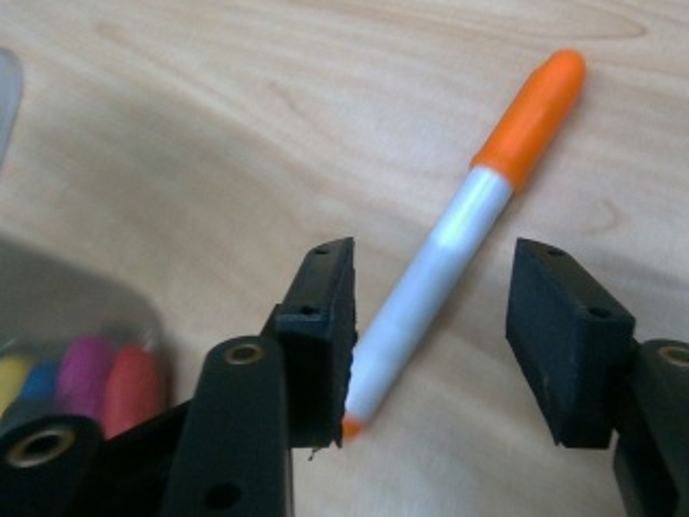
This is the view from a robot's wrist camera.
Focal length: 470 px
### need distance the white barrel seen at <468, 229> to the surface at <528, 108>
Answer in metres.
~0.040 m

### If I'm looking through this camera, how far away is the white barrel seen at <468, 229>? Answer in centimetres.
~13.2 cm

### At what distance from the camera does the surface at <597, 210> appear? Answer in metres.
~0.133 m

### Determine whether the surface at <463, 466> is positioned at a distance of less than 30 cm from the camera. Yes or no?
Yes

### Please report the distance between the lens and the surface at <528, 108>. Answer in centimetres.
~13.3 cm

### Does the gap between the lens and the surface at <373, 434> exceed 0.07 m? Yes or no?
Yes

